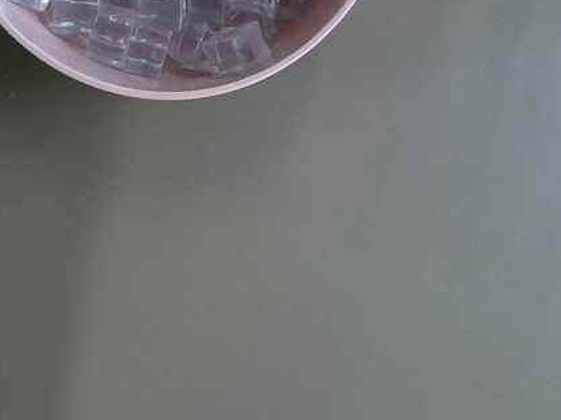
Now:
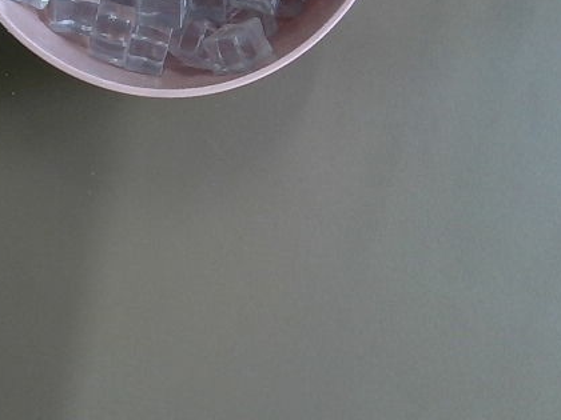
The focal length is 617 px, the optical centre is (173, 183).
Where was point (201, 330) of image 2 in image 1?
[198, 331]
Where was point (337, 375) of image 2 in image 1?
[334, 376]
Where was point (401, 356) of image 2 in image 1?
[398, 358]
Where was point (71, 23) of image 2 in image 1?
[70, 25]
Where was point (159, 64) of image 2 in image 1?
[158, 66]
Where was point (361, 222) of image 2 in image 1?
[358, 224]
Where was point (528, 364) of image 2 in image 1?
[524, 366]
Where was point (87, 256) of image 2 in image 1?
[85, 257]
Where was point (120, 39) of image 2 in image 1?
[120, 41]
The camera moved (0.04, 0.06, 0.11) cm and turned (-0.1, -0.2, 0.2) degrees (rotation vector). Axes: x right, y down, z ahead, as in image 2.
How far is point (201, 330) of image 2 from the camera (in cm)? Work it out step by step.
In image 1: (198, 331)
Lens distortion: small
With the camera's turn undone = (198, 331) rotated by (0.1, 0.2, -0.2) degrees = (201, 330)
Parallax in x = 201 - 201 = 0 px, too small to triangulate
Depth by eye ≈ 37.4 cm
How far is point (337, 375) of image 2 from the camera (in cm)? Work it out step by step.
In image 1: (334, 376)
Lens distortion: small
With the camera's turn undone = (334, 376) rotated by (0.1, 0.2, -0.2) degrees = (337, 374)
Parallax in y = 374 - 375 = -1 px, too small to triangulate
Depth by eye ≈ 37.6 cm
